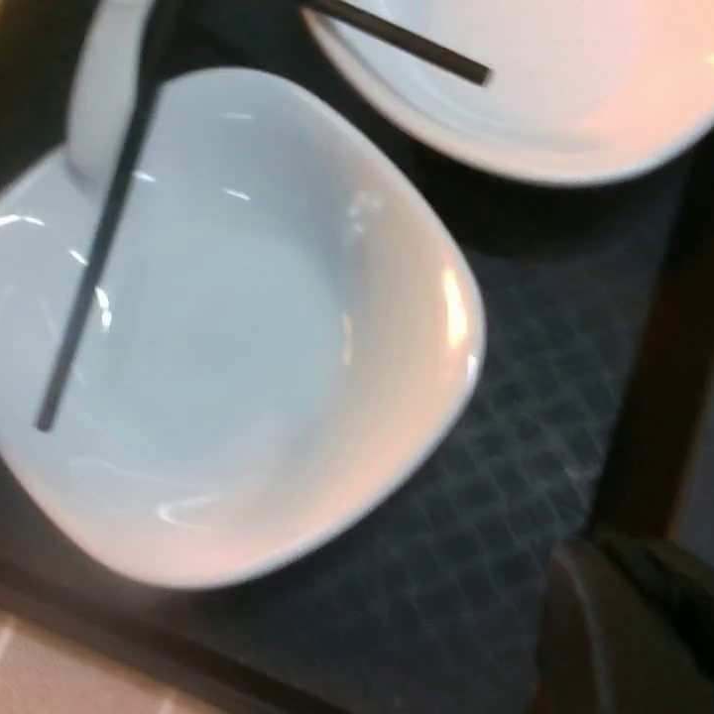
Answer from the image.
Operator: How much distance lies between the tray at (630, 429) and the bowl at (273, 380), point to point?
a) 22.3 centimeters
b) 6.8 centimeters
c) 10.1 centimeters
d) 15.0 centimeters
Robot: c) 10.1 centimeters
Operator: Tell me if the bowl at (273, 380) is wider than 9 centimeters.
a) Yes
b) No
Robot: a) Yes
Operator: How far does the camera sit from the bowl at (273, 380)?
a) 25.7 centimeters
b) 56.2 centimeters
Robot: a) 25.7 centimeters
